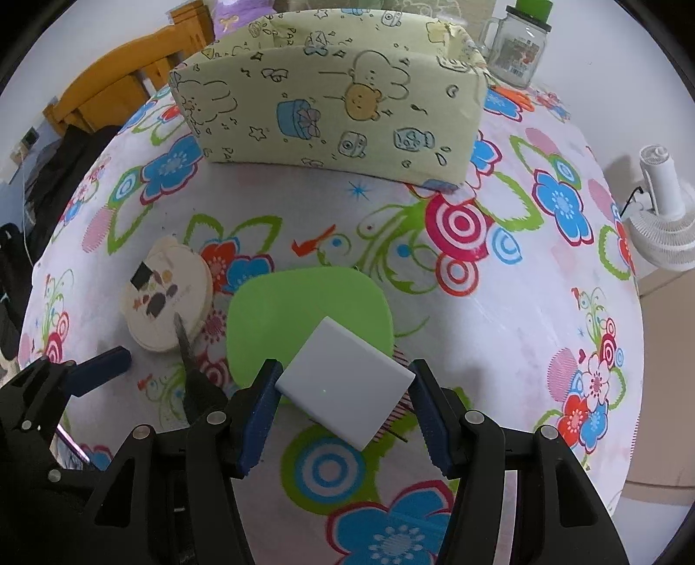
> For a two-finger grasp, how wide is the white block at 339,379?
0.044m
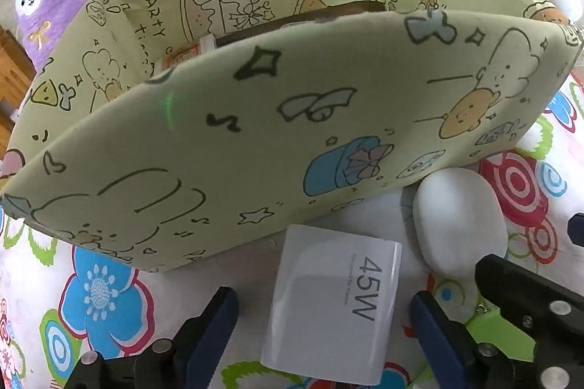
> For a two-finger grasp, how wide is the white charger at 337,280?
0.044m
